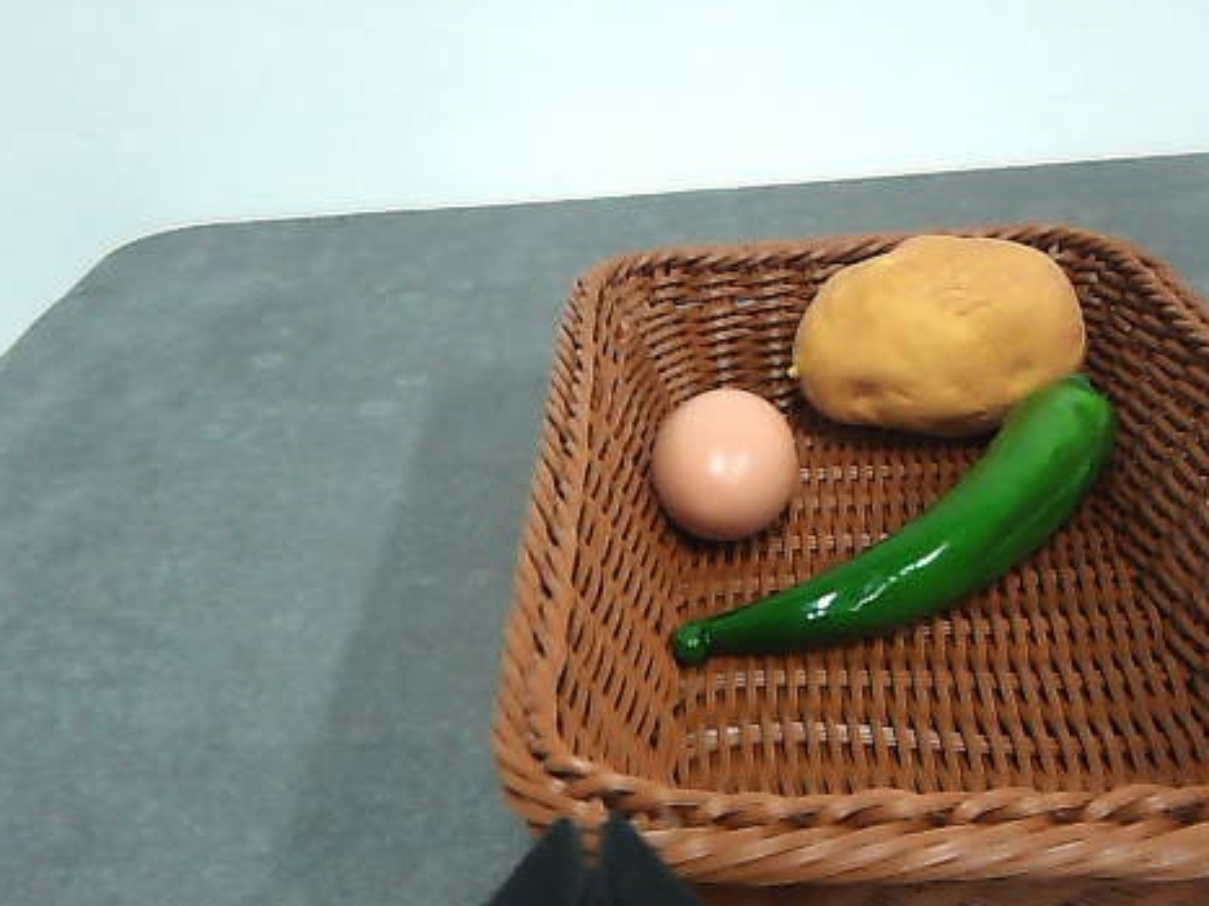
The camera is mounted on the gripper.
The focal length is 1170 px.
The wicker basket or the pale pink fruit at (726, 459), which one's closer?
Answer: wicker basket
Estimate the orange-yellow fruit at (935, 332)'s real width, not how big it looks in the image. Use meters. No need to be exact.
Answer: 0.06
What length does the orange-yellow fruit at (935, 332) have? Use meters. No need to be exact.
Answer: 0.09
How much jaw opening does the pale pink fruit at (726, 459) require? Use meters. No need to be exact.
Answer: 0.04
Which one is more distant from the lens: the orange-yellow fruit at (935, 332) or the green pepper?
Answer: orange-yellow fruit
